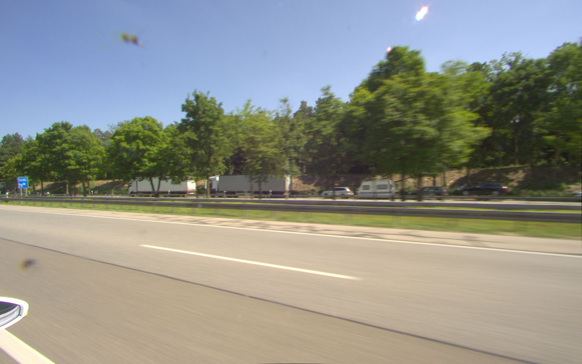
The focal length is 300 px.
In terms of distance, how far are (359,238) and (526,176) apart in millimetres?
51167

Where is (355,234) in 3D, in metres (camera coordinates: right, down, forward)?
(2.09, 1.48, 9.67)

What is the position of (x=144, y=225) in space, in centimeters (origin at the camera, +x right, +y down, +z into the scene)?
(-617, 151, 1246)

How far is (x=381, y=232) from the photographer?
10.3 m

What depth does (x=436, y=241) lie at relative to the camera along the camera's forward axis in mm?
8419

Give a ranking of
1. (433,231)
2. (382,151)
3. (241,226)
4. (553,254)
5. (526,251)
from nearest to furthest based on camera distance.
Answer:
1. (553,254)
2. (526,251)
3. (433,231)
4. (241,226)
5. (382,151)

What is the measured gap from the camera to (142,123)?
3589 centimetres

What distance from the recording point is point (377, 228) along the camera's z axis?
37.1 feet

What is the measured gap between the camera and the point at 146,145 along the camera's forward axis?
3643 centimetres

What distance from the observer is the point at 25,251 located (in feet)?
23.5

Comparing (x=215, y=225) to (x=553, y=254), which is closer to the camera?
(x=553, y=254)

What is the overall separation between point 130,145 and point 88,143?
16467 mm

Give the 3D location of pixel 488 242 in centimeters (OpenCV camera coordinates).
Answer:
(548, 148, 826)

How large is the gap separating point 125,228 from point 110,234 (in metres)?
1.66

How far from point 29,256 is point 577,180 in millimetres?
60012

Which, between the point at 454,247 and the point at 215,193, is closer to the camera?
the point at 454,247

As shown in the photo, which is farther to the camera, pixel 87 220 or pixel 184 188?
pixel 184 188

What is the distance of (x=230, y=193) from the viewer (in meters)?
52.6

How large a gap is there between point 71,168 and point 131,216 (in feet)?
114

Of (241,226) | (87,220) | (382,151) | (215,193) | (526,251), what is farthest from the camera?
(215,193)

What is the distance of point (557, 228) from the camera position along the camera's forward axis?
11.4 m

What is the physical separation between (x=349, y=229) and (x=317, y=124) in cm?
1568

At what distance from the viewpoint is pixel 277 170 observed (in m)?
37.5
